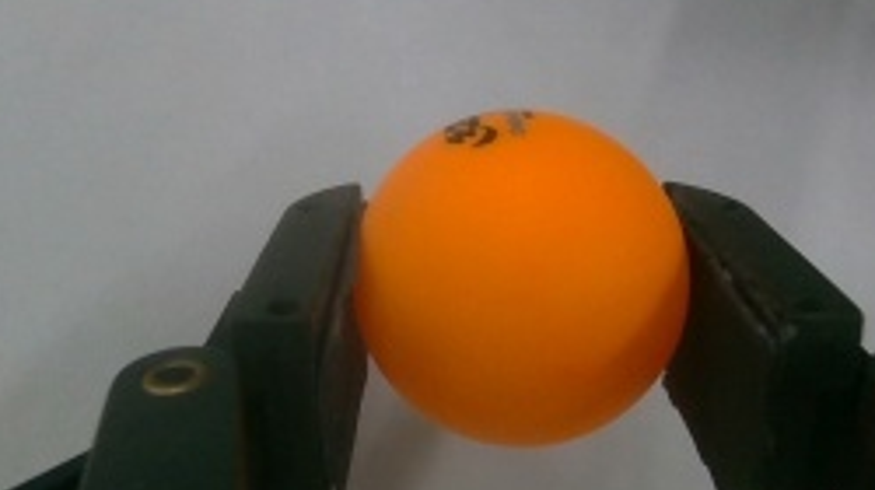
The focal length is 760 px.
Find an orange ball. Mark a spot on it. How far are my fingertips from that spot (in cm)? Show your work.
Where the fingertips would meet: pixel (502, 249), depth ≈ 11.4 cm
Orange ball: pixel (523, 281), depth ≈ 6.7 cm
Forward = object depth − fingertip depth = 6.7 − 11.4 = -4.7 cm
Right of the fingertips ≈ -0.2 cm
Down from the fingertips ≈ 0.0 cm
Total distance = √(forward² + right² + down²) = √((-4.7)² + (-0.2)² + 0.0²) = 4.7 cm
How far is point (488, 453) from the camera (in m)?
0.134
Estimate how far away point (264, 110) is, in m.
0.164
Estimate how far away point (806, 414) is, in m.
0.068
